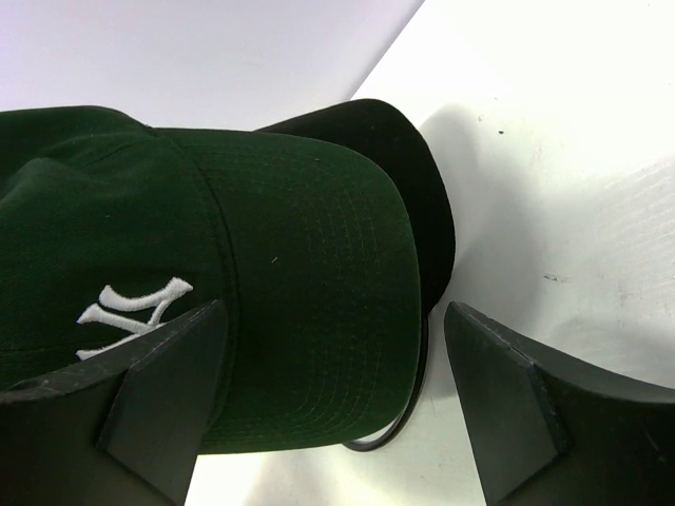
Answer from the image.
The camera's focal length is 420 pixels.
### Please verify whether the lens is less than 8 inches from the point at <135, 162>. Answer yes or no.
Yes.

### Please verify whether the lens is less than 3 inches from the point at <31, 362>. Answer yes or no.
No.

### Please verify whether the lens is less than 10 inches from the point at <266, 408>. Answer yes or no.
Yes.

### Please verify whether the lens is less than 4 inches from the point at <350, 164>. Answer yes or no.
No.

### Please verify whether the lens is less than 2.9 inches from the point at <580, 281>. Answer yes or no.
No.

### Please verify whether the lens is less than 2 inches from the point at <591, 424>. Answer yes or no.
No.

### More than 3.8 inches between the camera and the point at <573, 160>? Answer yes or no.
Yes.

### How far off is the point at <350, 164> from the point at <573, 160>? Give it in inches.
Around 3.7 inches.

